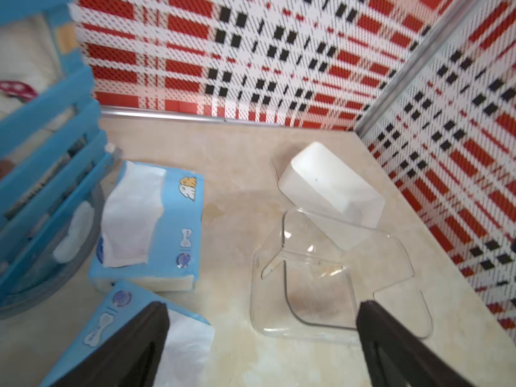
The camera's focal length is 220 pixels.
Is the tissue box at (170,272) sitting left or right of the fingertips? left
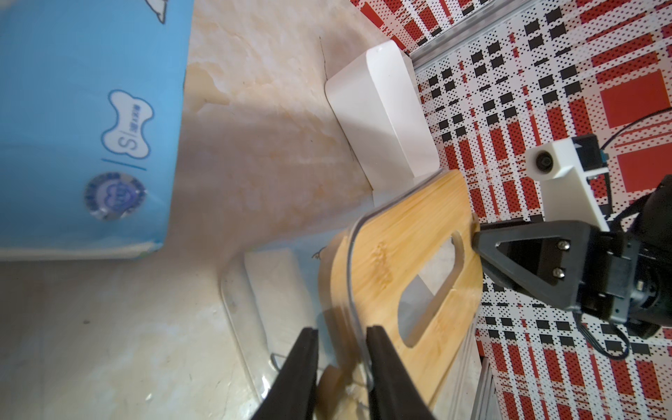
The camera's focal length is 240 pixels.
Is the tissue box at (94,57) sitting left or right of the fingertips? left
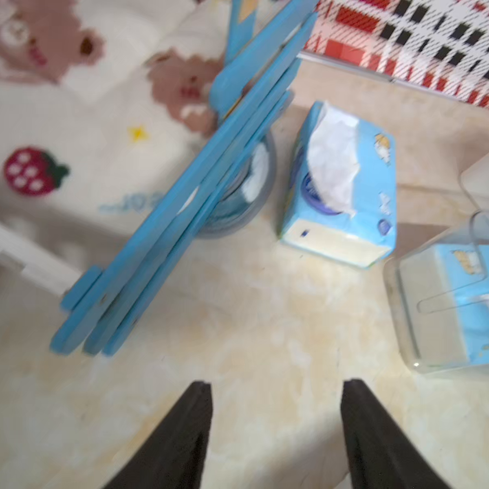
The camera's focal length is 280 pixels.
Is the tissue box at (355,240) sitting left or right of the fingertips? right
